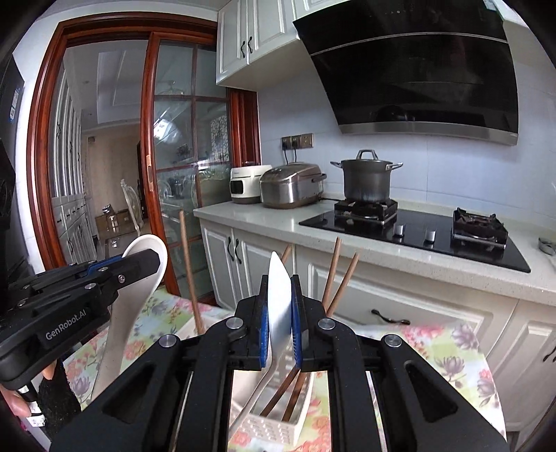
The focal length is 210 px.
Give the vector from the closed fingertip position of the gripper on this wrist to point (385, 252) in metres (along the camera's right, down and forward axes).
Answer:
(0.268, 0.020, 0.367)

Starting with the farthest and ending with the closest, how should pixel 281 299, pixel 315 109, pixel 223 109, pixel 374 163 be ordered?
pixel 223 109 → pixel 315 109 → pixel 374 163 → pixel 281 299

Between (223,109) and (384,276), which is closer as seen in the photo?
(384,276)

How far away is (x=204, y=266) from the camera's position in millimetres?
1570

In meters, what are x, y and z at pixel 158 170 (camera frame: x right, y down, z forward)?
(-0.771, -0.376, 1.178)

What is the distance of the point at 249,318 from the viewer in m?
0.086

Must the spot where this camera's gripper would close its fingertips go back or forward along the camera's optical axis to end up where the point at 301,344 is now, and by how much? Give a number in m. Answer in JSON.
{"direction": "back", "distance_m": 0.055}

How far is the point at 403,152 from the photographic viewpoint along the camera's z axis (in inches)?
34.41

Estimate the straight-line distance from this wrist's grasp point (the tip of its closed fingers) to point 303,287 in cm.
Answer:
66.6

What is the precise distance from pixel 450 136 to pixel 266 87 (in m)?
1.265

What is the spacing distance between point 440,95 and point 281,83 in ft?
3.481

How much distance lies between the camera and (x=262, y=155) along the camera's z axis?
5.154 feet

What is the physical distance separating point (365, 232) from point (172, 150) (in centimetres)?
124.9

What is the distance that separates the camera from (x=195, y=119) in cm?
128.4

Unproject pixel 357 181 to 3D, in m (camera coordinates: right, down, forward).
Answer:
(0.285, -0.178, 0.738)

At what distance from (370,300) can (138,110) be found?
5200 millimetres

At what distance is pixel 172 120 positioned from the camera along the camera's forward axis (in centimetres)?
116.3

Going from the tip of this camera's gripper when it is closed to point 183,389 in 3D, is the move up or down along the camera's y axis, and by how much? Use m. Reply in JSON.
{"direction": "down", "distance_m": 0.023}

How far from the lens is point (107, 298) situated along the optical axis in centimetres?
8.2

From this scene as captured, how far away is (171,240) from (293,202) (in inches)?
34.58

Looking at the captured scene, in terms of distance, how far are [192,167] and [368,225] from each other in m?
1.197

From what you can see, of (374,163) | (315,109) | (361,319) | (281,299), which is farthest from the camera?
(315,109)

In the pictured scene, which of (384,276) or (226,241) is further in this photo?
(226,241)

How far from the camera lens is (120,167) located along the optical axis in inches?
165.29

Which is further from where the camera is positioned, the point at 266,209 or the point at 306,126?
the point at 306,126

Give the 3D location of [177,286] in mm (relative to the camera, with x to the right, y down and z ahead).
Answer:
(-720, 399, 1350)

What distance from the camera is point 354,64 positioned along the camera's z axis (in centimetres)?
66.7
